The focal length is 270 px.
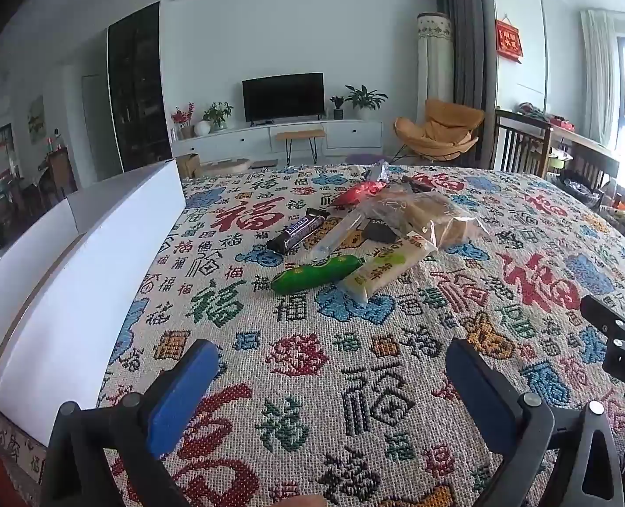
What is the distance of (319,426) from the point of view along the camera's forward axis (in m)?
0.152

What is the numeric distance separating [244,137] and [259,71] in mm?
763

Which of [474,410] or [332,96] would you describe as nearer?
[474,410]

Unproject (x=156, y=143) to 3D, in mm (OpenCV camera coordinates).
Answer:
(-1829, -1281, 2588)

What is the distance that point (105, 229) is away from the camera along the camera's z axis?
223 millimetres

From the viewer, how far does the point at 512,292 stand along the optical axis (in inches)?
9.11

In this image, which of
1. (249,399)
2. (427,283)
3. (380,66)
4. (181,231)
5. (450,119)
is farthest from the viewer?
(380,66)

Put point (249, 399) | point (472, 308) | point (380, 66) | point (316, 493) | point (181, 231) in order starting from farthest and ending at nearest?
point (380, 66) → point (181, 231) → point (472, 308) → point (249, 399) → point (316, 493)

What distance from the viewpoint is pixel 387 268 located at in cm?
24.4

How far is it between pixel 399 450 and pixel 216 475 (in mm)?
118

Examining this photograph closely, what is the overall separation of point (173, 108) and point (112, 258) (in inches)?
120.76

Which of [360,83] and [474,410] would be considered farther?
[360,83]

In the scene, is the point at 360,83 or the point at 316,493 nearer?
the point at 316,493

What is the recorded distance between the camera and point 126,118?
235.1 cm

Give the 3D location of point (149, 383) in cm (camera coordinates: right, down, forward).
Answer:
(-14.0, 10.7, 17.9)

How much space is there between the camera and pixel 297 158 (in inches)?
105.19

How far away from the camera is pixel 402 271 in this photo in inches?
9.75

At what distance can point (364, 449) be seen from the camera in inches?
5.30

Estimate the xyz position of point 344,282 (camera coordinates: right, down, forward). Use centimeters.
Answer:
(3.1, 2.9, 26.7)

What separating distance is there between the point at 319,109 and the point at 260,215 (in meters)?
2.606

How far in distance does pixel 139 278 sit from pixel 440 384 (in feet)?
1.120

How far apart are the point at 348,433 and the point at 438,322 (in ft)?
0.410

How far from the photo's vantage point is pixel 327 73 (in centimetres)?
237.6
